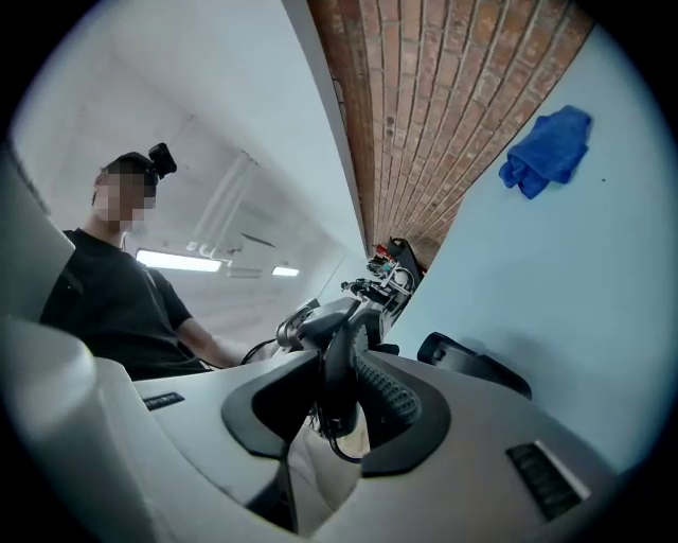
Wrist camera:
For my depth test, please say which of the spot at (340,365) and the point at (432,378) is the farther object. Use a full sentence.

Comparing the point at (432,378) and the spot at (340,365), the more distant object is the spot at (340,365).

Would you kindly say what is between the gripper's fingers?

A dark, curved object, it seems.

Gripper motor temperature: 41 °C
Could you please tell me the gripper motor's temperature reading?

The gripper motor's temperature reads 41 °C.

The spot at (340,365) to the point at (195,227), how far? Use a full sentence.

Between the spot at (340,365) and the point at (195,227), the distance is 87.2 inches.

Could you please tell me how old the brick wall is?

Sorry, the photo can't tell me.

what's the gap in depth from the point at (461,159) to the point at (349,206)
Use a full sentence.

The point at (349,206) is farther from the camera than the point at (461,159) by 36.9 inches.

Tell me how far into the scene the point at (206,239) sits, measured from the camera. Use a full sentence.

The distance between the camera and the point at (206,239) comes out to 60.9 inches.

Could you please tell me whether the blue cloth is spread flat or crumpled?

The blue cloth is crumpled.

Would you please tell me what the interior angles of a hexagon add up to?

The interior angles of a hexagon add up to 720 degrees.

